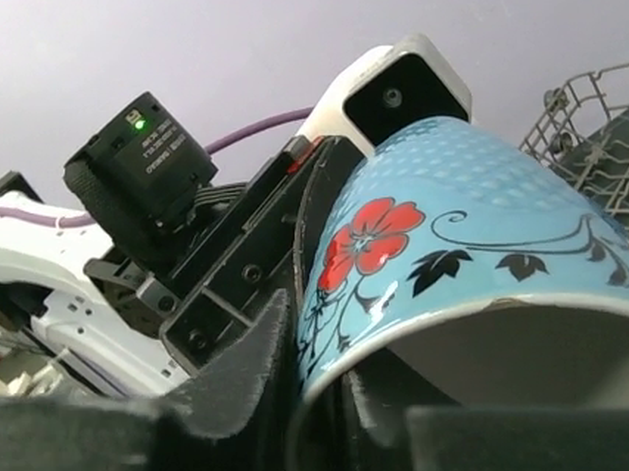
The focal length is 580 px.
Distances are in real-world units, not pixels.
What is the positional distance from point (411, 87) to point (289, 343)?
0.150m

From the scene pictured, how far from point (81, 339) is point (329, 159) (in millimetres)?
390

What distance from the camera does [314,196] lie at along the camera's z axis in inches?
7.96

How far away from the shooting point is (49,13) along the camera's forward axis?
2.282 ft

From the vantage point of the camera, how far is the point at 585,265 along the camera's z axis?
92mm

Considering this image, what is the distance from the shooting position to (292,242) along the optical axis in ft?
0.711

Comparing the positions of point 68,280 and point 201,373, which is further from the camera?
point 68,280

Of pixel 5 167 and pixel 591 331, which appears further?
pixel 5 167

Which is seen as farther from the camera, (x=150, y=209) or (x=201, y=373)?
(x=150, y=209)

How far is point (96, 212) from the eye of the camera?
0.266 m

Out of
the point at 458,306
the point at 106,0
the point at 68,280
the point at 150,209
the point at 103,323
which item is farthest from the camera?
the point at 106,0

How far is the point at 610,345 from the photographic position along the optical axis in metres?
0.129

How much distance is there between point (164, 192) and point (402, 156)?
0.146 meters

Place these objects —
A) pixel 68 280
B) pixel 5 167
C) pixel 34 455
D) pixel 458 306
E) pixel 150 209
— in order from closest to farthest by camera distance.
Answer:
1. pixel 34 455
2. pixel 458 306
3. pixel 150 209
4. pixel 68 280
5. pixel 5 167

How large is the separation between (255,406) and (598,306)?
5.3 centimetres

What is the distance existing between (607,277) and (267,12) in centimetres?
70.3

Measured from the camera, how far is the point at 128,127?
26.3 cm

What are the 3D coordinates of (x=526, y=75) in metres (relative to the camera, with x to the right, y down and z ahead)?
(0.294, -0.221, 0.795)

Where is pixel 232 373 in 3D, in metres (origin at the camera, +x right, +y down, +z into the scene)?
(-0.014, 0.023, 0.095)

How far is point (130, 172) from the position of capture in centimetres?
25.8

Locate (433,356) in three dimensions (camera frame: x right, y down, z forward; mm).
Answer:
(31, 31, 148)

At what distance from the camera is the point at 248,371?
95 millimetres

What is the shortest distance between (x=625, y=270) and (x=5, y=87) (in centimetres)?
78.8
